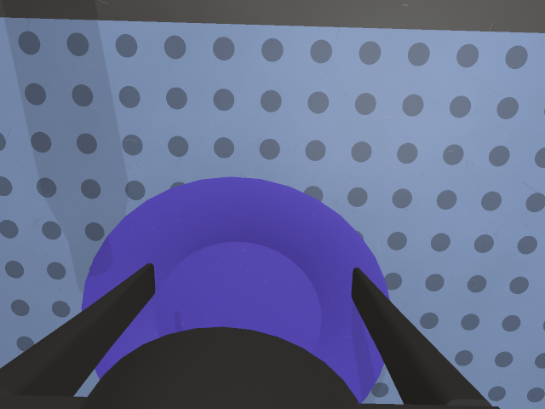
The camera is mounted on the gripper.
Compute the depth of the plate at pixel (244,271) in camera coordinates. Measure in cm. Tell me briefly.
Answer:
The plate at pixel (244,271) is at a depth of 18.3 centimetres.
Compute the depth of pixel (438,88) in camera coordinates. Measure in cm. Tell me briefly.
Answer:
Pixel (438,88) is at a depth of 16.5 centimetres.
Compute the depth of pixel (244,88) in camera coordinates. Measure in cm. Tell me briefly.
Answer:
Pixel (244,88) is at a depth of 16.6 centimetres.
Compute the depth of pixel (16,304) in camera coordinates. Measure in cm. Tell me briefly.
Answer:
Pixel (16,304) is at a depth of 19.3 centimetres.
Compute the depth of pixel (529,108) in camera coordinates. Measure in cm. Tell me briefly.
Answer:
Pixel (529,108) is at a depth of 16.7 centimetres.
Compute the depth of pixel (266,53) in camera coordinates. Measure in cm. Tell me briefly.
Answer:
Pixel (266,53) is at a depth of 16.2 centimetres.
How far is the plate at pixel (244,271) located from pixel (244,88)? Measure in cm. Tell me briefly.
Answer:
Taking depth into account, the plate at pixel (244,271) and pixel (244,88) are 10.4 centimetres apart.
